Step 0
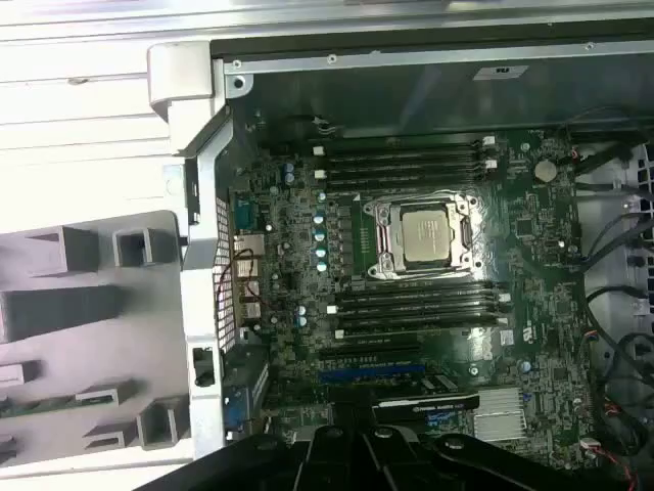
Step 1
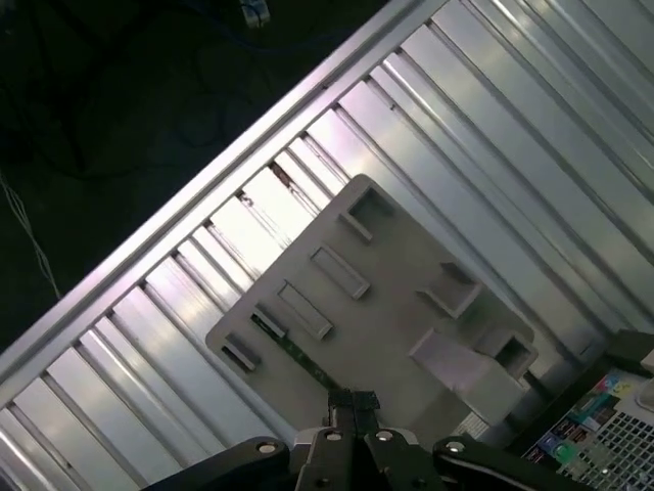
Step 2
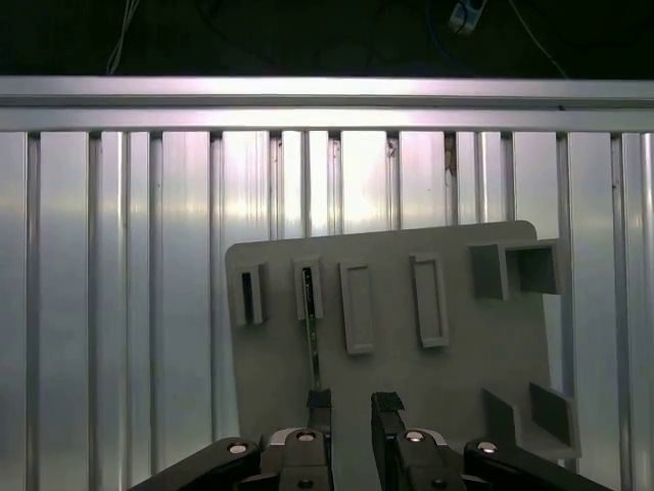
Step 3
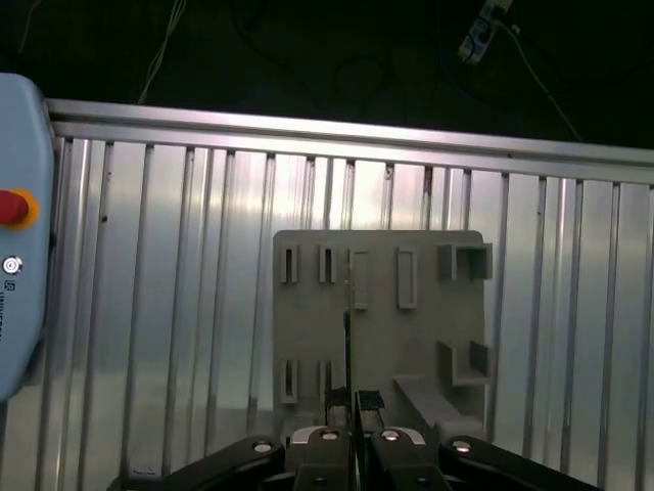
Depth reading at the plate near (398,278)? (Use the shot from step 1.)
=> 14.0 inches or so.
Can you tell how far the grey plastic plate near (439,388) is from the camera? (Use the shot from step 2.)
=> It's 10.3 inches away.
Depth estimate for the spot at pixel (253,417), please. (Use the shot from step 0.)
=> 10.1 inches from the camera.
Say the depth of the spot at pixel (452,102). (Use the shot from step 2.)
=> It's roughly 11.1 inches from the lens.
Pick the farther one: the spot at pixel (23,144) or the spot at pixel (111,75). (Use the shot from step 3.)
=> That's the spot at pixel (111,75).
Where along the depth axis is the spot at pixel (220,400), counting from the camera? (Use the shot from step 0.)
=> The spot at pixel (220,400) sits about 8.0 inches away.
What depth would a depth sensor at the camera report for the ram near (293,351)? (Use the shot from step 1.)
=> The depth is 13.8 inches.
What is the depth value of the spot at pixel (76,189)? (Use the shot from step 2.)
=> 10.5 inches or so.
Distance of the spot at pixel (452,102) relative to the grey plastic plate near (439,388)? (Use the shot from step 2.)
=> It's about 7.7 inches.
